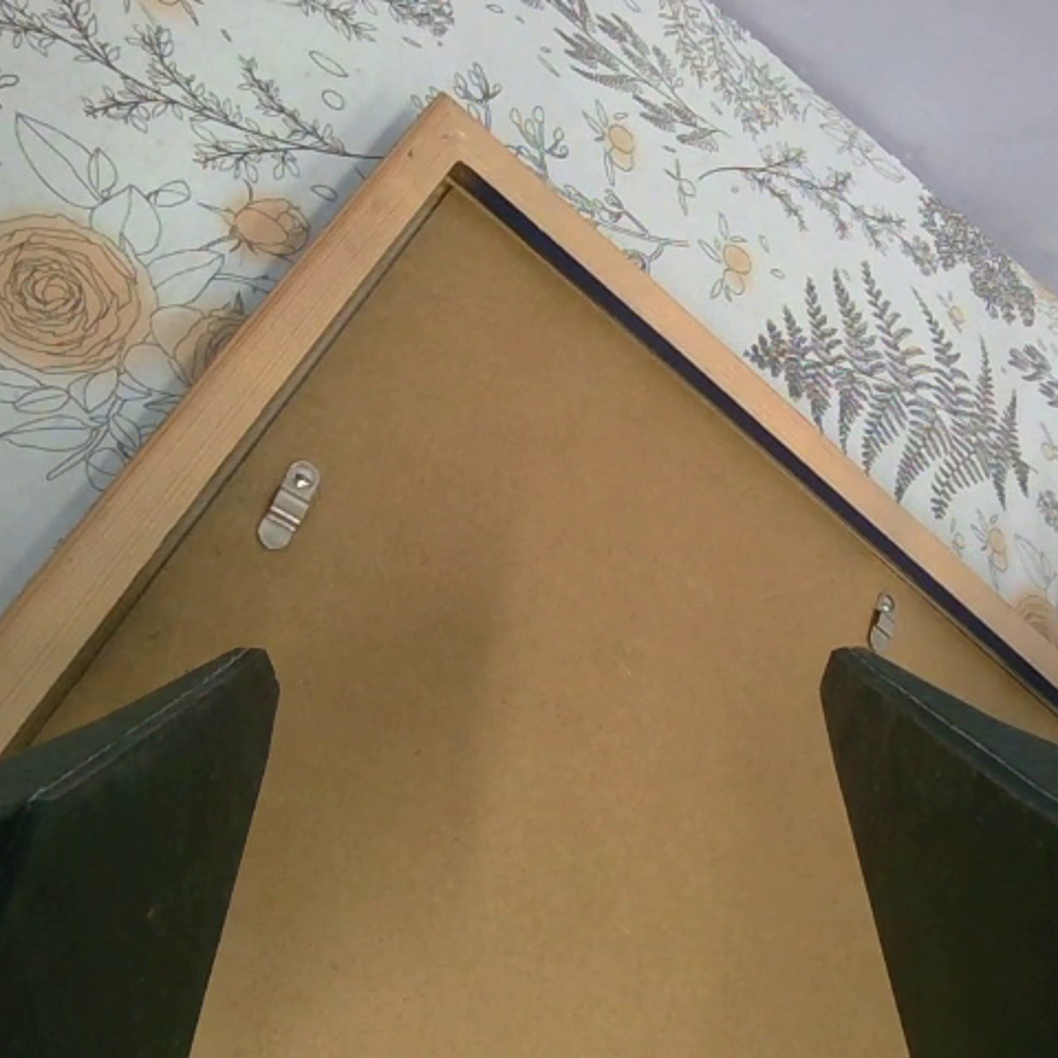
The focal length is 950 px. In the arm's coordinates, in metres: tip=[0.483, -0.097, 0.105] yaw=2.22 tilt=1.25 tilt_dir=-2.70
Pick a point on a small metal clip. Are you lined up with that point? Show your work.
Small metal clip: at (292, 497)
Going straight down, the gripper lands at: (362, 718)
Gap right in the picture: about -0.021 m
Gap up in the picture: about 0.050 m
Picture right, in the arm's axes = (cos(yaw), sin(yaw)) = (cos(2.22), sin(2.22)) = (-0.605, 0.797)
Picture up, in the arm's axes = (-sin(yaw), cos(yaw)) = (-0.797, -0.605)
Move = gap right * picture right + gap up * picture up = -0.021 * (-0.605, 0.797) + 0.050 * (-0.797, -0.605) = (-0.027, -0.047) m
Goal = tip + move = (0.483, -0.097) + (-0.027, -0.047) = (0.456, -0.144) m
Length of the move = sqrt((-0.027)^2 + (-0.047)^2) = 0.054 m
Lined up (within 0.02 m)? 0.054 >= 0.02, so no
